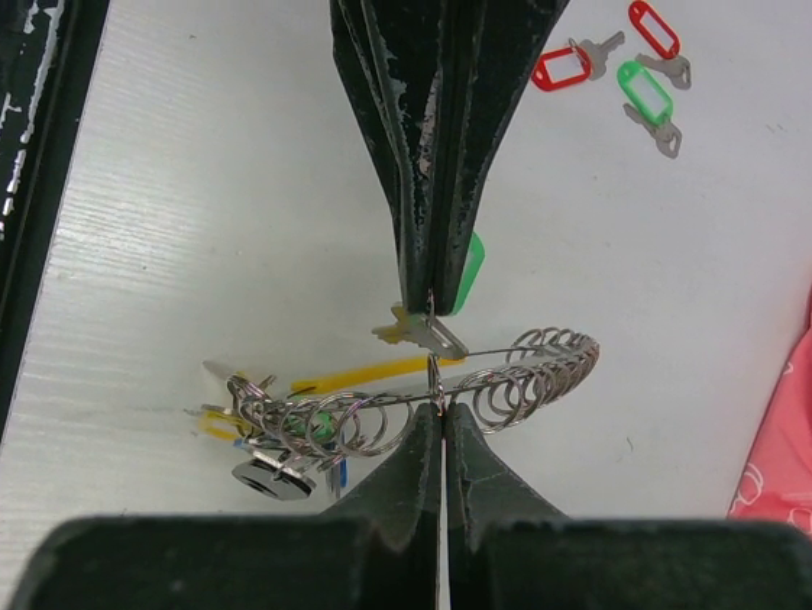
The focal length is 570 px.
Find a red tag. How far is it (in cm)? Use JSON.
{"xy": [547, 76], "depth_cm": 34.3}
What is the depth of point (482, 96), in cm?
10.9
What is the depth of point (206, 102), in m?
0.252
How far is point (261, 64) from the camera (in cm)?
26.5
